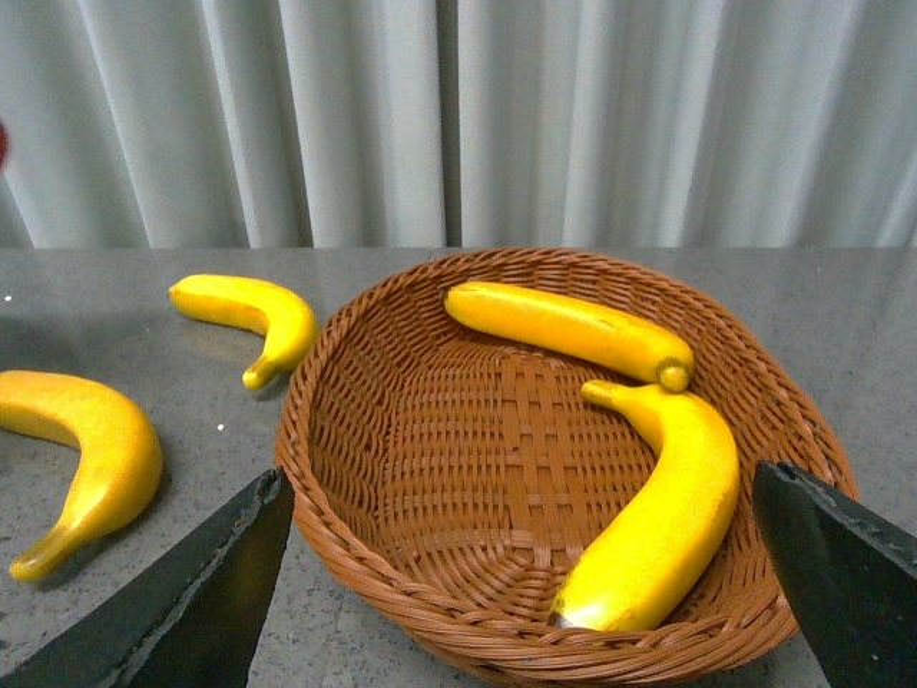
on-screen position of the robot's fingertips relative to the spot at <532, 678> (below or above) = above
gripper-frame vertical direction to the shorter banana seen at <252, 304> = down
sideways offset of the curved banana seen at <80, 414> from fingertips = left 22.4 centimetres
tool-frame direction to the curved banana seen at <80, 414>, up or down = down
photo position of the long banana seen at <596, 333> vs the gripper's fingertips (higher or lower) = higher
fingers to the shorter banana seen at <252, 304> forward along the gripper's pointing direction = 33.6 centimetres
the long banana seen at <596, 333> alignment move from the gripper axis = right 8.1 centimetres, down 10.8 centimetres
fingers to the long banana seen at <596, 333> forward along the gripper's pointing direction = 25.5 centimetres
